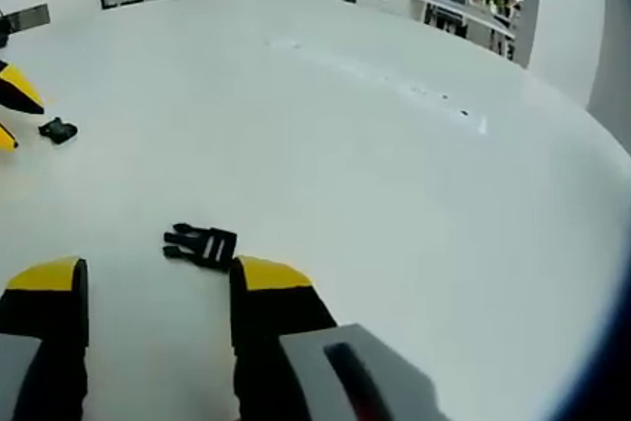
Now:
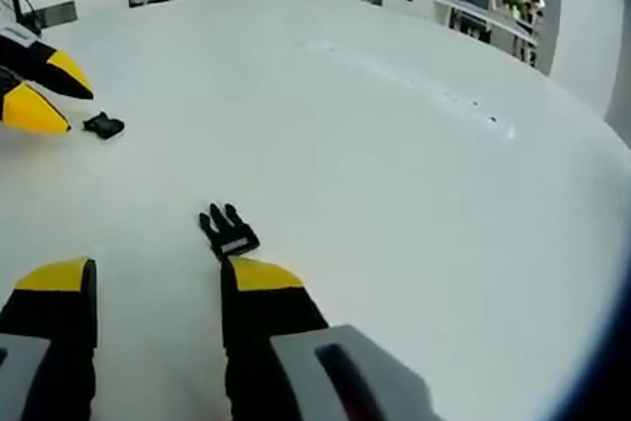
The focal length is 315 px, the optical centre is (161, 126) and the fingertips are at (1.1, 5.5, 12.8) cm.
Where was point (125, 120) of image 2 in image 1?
[78, 125]
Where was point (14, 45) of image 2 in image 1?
out of view
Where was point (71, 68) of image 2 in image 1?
[21, 83]
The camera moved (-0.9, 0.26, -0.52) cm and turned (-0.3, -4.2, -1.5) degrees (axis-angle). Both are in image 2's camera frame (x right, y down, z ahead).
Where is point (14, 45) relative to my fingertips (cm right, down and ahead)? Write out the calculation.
In image 1: out of view, so can't triangulate
Depth ≈ 23.6 cm
Right of the camera ≈ -12.3 cm
Down from the camera ≈ -6.8 cm
From the fingertips = (right, down, depth) - fingertips = (-12.3, -6.8, 23.6) - (1.1, 5.5, 12.8) = (-13.4, -12.3, 10.8) cm
Would closing now pinch that exact spot? no
